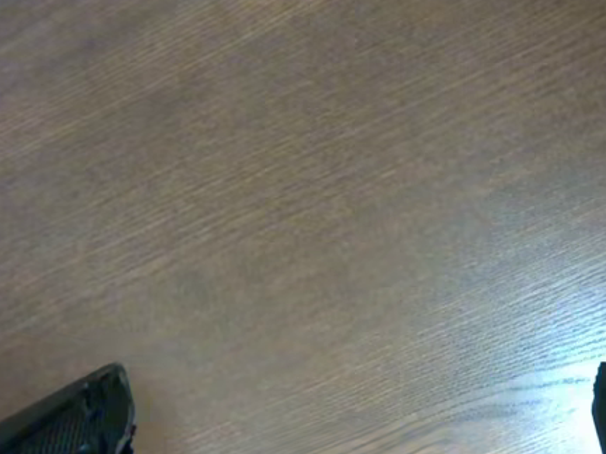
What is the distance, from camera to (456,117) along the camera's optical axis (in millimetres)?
259

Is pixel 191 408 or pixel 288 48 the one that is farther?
pixel 191 408

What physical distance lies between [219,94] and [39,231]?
0.140 meters

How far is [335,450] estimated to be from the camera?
285 mm

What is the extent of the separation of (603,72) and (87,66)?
305 millimetres

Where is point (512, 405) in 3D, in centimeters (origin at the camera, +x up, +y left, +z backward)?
(-11.1, -13.0, -27.0)

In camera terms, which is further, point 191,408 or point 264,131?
point 191,408

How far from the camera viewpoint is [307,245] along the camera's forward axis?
276 millimetres

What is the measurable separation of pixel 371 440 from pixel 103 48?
289 millimetres

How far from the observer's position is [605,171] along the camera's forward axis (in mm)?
251

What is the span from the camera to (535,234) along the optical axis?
0.259m

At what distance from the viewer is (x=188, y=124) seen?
10.98 inches

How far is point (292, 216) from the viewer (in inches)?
10.87

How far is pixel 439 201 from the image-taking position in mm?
265

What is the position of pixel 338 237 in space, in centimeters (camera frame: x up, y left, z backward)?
(-0.6, -2.2, -27.4)

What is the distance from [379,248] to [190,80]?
15.1 cm

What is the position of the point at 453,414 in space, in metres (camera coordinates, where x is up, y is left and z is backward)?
(-0.117, -0.094, -0.275)

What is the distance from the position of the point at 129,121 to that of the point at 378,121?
0.487 ft

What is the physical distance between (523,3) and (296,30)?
0.437 ft

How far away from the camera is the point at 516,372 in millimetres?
268
